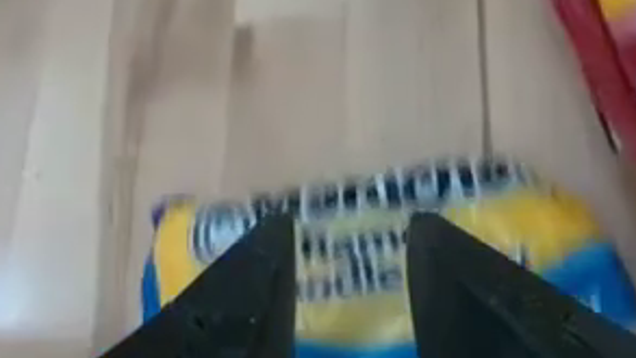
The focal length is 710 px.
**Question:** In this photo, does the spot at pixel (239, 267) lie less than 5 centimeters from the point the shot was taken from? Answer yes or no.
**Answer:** No.

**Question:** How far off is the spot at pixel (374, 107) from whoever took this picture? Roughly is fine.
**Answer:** Roughly 21 centimeters.

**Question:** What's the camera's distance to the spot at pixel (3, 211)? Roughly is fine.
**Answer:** Roughly 26 centimeters.

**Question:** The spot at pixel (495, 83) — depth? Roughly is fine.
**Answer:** Roughly 20 centimeters.

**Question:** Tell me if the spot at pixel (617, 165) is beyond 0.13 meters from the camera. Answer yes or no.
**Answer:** Yes.

